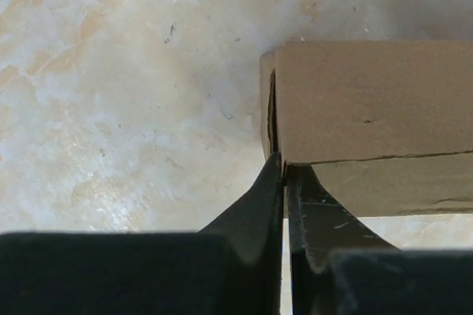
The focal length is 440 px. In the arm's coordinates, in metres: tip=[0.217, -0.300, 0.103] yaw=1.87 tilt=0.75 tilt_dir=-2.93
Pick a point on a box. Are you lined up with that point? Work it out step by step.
Box: pixel (433, 125)
Where the gripper would land if lowered vertically: (274, 119)
Error right in the image ≈ 0.043 m
Error up in the image ≈ 0.014 m
Image right, in the arm's axes = (cos(yaw), sin(yaw)) = (cos(1.87), sin(1.87)) = (-0.295, 0.956)
Image up, in the arm's axes = (-sin(yaw), cos(yaw)) = (-0.956, -0.295)
Move = error right × image right + error up × image up = 0.043 × (-0.295, 0.956) + 0.014 × (-0.956, -0.295) = (-0.026, 0.037) m
New position = tip + move = (0.217, -0.300) + (-0.026, 0.037) = (0.191, -0.263) m
Length of the move = √((-0.026)² + 0.037²) = 0.045 m
Lined up (within 0.02 m)? 0.045 ≥ 0.02, so no
